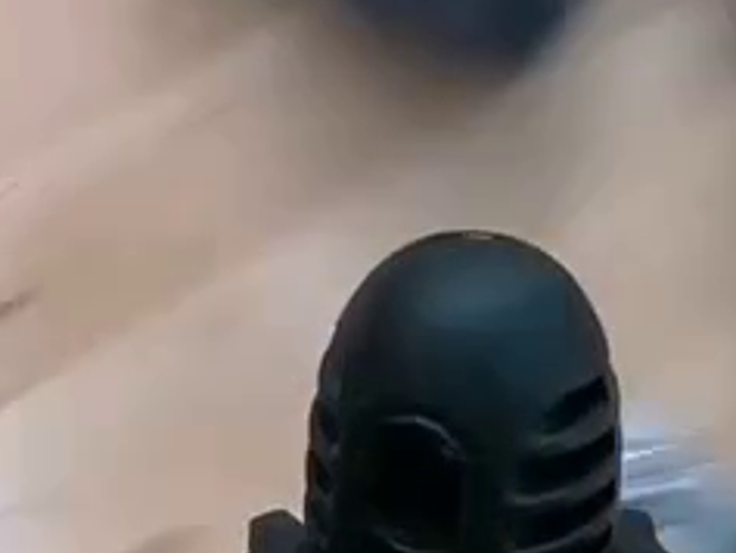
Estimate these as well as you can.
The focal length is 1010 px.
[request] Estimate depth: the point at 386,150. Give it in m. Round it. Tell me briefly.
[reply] From where the picture was taken, the point at 386,150 is about 0.23 meters away.
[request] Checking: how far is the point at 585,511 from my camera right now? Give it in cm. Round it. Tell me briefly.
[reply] The point at 585,511 lies at roughly 8 centimeters from the camera.
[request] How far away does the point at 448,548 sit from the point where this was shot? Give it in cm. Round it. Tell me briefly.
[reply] The z-distance from the camera to the point at 448,548 is 8 centimeters.
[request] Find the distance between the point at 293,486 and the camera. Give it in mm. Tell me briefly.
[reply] The point at 293,486 lies at roughly 226 millimeters from the camera.
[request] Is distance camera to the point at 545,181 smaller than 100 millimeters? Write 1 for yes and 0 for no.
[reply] 0
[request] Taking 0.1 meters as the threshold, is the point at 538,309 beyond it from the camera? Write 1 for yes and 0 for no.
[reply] 0
